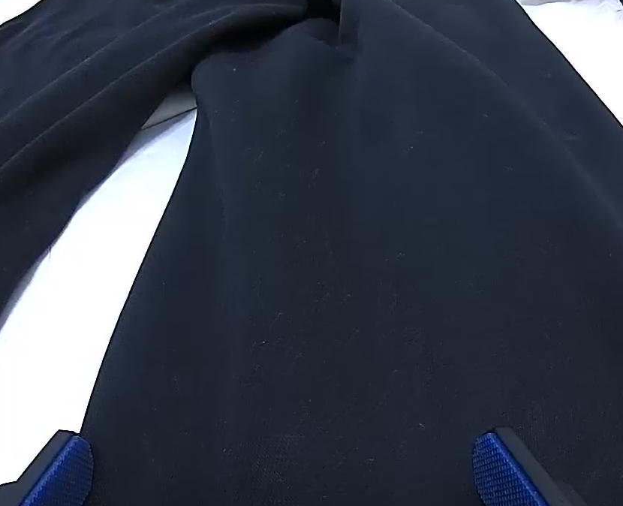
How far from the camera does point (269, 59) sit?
227 mm

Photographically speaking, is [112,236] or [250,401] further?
[112,236]

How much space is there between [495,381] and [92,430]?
112mm

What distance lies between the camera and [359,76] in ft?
0.714

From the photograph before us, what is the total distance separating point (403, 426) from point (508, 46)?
0.269 metres

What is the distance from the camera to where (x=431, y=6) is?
1.075ft

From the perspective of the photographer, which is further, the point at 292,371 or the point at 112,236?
the point at 112,236

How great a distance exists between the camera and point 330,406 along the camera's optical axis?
117 millimetres

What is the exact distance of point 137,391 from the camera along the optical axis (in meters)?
0.117

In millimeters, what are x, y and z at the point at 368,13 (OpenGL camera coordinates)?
(33, 134, -233)

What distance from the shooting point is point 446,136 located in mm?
178

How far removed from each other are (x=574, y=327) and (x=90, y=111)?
0.203 meters

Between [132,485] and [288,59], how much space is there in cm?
20.4

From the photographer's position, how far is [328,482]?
103 mm

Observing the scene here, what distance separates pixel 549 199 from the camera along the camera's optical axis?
0.499 ft

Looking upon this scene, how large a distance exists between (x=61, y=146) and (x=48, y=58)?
171mm

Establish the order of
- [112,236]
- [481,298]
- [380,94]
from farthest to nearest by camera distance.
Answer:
1. [380,94]
2. [112,236]
3. [481,298]

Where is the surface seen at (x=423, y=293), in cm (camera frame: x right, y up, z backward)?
(3.4, -1.2, -13.9)

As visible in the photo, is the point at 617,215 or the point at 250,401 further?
the point at 617,215

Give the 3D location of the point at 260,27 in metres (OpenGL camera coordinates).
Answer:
(-0.028, 0.134, -0.250)

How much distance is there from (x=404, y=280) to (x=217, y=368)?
6.3cm

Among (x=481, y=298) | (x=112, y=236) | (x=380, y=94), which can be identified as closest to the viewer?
(x=481, y=298)

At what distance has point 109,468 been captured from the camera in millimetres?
101
